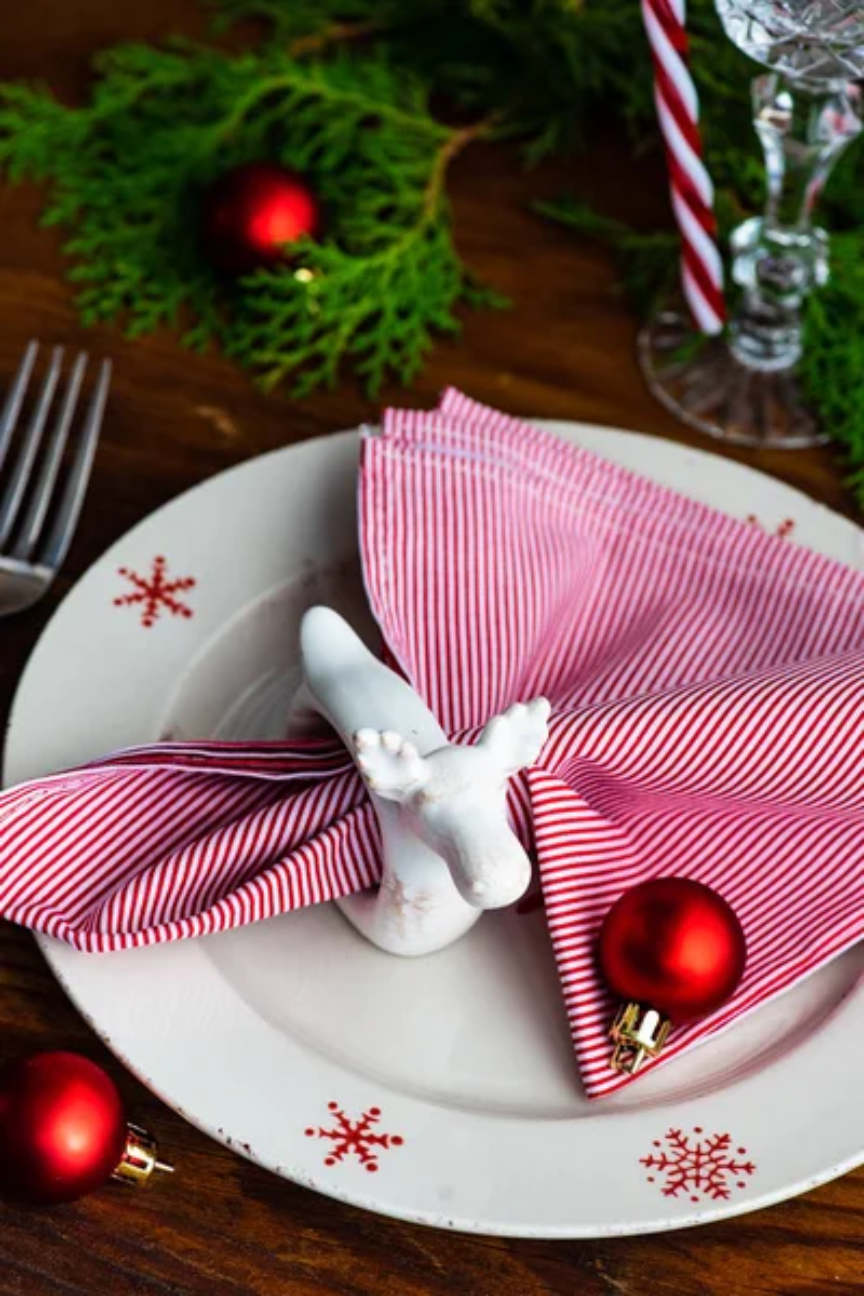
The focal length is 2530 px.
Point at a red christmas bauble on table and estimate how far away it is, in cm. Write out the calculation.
Pixel: (668, 962)
Edges: (625, 1070), (698, 882)
Span in the image = √((698 − 625)² + (1070 − 882)²) = 202 px
Real span ≈ 4.5 cm
Depth = focal length × real span ÷ span in the image = 2530 × 4.5 ÷ 202 = 56.4 cm
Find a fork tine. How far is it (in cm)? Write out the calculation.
Pixel: (76, 478)
Edges: (52, 569), (109, 361)
Span in the image = √((109 − 52)² + (569 − 361)²) = 216 px
Real span ≈ 5.9 cm
Depth = focal length × real span ÷ span in the image = 2530 × 5.9 ÷ 216 = 69.1 cm
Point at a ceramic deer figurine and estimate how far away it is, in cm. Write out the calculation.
Pixel: (422, 793)
Edges: (327, 608), (469, 927)
Span in the image = √((469 − 327)² + (927 − 608)²) = 349 px
Real span ≈ 7.6 cm
Depth = focal length × real span ÷ span in the image = 2530 × 7.6 ÷ 349 = 55.1 cm
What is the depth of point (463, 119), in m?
0.845
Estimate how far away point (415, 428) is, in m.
0.661
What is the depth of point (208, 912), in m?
0.569
